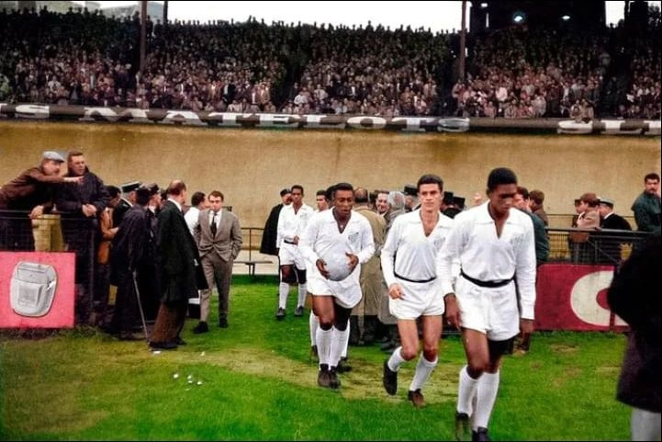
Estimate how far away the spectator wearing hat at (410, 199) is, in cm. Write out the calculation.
Edges: (408, 184), (410, 211)
Physical size ≈ 35.7 cm
Size in the image = √((410 − 408)² + (211 − 184)²) = 27 px
Focal length ≈ 820 px
Distance from the camera = focal length × physical size ÷ size in the image = 820 × 35.7 ÷ 27 = 1084.2 cm
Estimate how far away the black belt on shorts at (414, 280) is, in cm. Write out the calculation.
Edges: (393, 275), (435, 279)
Physical size ≈ 37.1 cm
Size in the image = √((435 − 393)² + (279 − 275)²) = 42 px
Distance from the camera = focal length × physical size ÷ size in the image = 820 × 37.1 ÷ 42 = 724.3 cm
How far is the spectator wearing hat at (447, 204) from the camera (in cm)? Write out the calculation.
Edges: (448, 191), (446, 215)
Physical size ≈ 32.7 cm
Size in the image = √((448 − 446)² + (215 − 191)²) = 24 px
Distance from the camera = focal length × physical size ÷ size in the image = 820 × 32.7 ÷ 24 = 1117.3 cm
